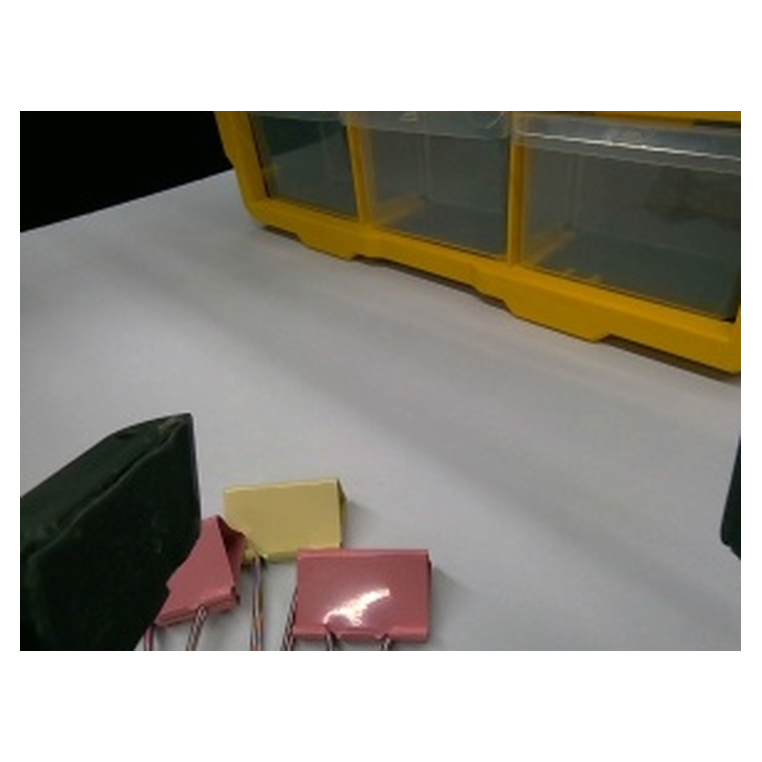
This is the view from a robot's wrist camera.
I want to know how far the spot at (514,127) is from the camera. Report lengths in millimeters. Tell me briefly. 254 mm or so.
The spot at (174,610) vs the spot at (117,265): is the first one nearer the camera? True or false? true
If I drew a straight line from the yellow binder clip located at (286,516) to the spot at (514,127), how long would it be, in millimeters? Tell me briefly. They're about 204 mm apart.
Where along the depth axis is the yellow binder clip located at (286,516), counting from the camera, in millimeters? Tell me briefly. Looks like 191 mm.
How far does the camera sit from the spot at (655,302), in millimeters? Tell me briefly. Its depth is about 253 mm.
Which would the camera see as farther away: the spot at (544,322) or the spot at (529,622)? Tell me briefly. It's the spot at (544,322).
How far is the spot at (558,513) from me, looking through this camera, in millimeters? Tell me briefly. It's about 191 mm away.
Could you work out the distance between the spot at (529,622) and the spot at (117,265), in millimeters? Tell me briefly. Looks like 407 mm.
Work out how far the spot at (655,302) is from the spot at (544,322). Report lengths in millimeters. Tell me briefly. Approximately 57 mm.
